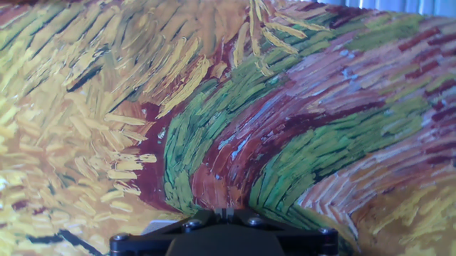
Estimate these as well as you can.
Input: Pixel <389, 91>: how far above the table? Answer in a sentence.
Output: Its height is 0.0 in.
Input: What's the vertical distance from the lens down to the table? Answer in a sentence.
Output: The camera is at 17.5 in.
